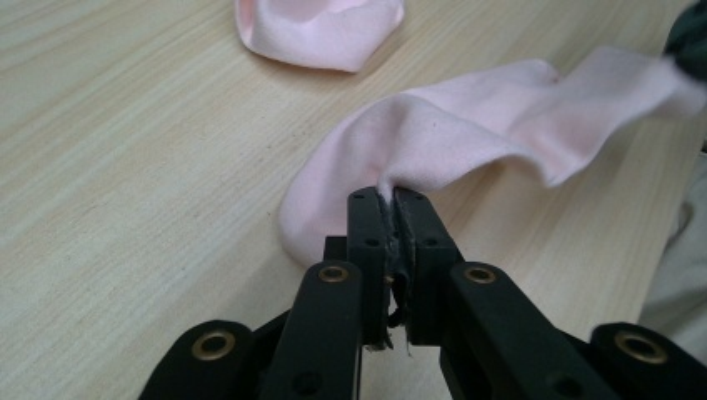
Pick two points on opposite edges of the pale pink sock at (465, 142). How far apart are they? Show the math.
Actual span ≈ 13.4 cm
Edges: (282, 202), (680, 73)
Span in the image = √((680 - 282)² + (202 - 73)²) = 418 px
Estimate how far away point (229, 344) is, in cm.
5.7
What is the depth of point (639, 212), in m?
0.16
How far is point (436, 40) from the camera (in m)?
0.18
